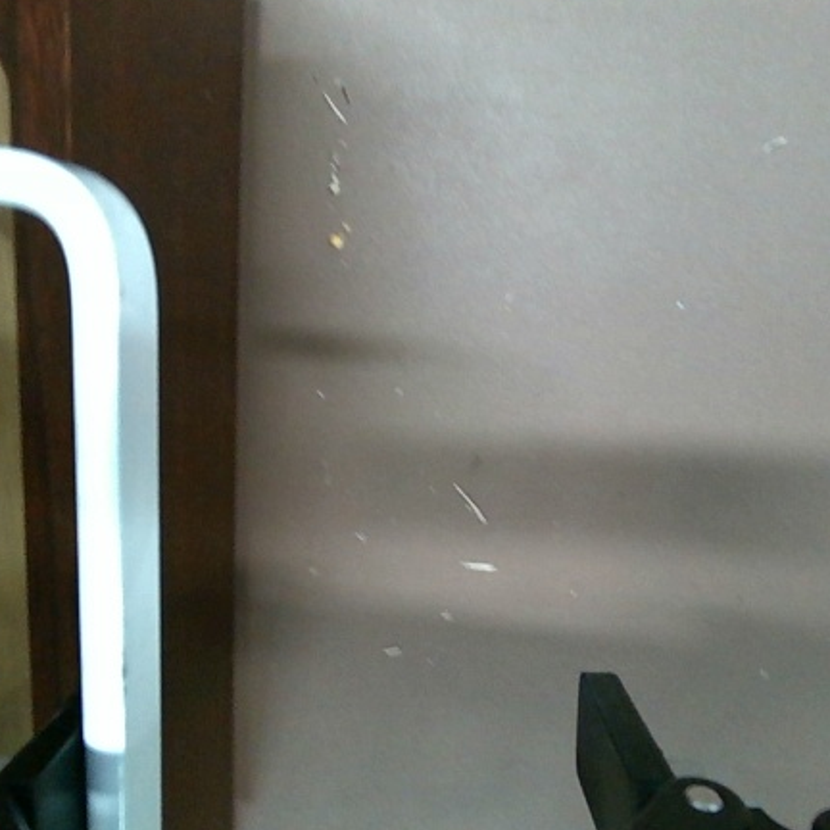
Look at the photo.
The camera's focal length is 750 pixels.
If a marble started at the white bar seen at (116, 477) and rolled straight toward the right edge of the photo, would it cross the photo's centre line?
Yes
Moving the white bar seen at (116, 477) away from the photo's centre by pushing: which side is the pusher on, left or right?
Right
